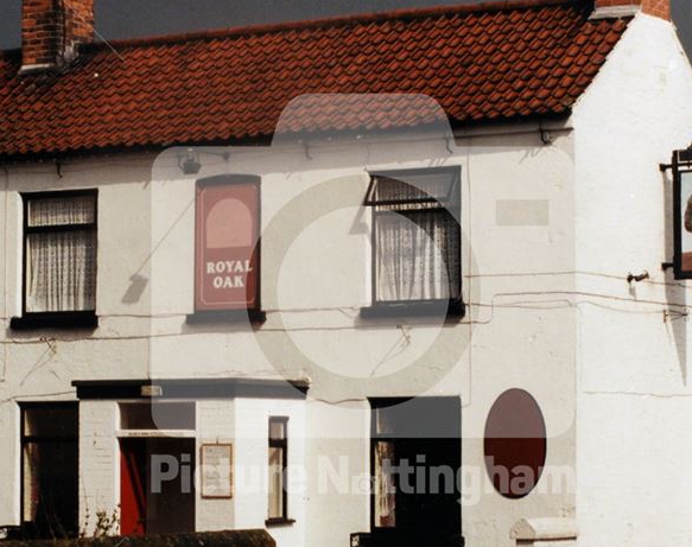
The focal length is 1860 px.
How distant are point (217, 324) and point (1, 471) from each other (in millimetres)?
4109

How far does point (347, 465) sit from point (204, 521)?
87.5 inches

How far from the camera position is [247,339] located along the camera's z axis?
1040 inches

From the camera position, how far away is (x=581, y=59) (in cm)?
2534

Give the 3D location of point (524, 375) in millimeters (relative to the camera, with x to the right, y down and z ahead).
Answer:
(2368, 1357, 24650)

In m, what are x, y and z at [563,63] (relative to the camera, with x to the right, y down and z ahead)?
(2.97, -2.87, 25.41)

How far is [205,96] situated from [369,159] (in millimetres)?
3305

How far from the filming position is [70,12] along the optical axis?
30.2 meters

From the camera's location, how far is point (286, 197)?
26.2m

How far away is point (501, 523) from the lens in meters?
24.5

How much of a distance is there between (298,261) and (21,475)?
5.39 metres

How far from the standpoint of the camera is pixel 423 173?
25482 millimetres

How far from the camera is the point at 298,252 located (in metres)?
26.2

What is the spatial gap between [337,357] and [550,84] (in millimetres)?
4770

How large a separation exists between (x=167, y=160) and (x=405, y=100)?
370cm

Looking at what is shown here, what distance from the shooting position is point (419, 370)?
25.3 metres

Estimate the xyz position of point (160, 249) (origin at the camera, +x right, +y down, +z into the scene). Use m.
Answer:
(-2.70, -0.35, 27.08)

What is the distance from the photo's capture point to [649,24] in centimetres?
2642
